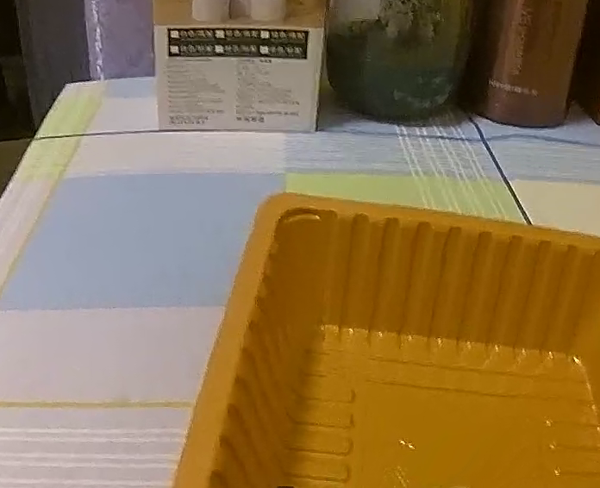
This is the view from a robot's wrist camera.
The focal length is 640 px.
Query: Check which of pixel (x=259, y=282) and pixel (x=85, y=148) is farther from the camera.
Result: Pixel (x=85, y=148).
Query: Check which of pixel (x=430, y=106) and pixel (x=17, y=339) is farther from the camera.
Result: Pixel (x=430, y=106).
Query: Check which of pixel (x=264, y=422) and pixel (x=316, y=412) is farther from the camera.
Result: Pixel (x=316, y=412).
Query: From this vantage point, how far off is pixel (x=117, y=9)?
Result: 1401 millimeters.
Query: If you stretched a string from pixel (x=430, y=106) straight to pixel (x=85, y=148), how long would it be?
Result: 290 millimeters.
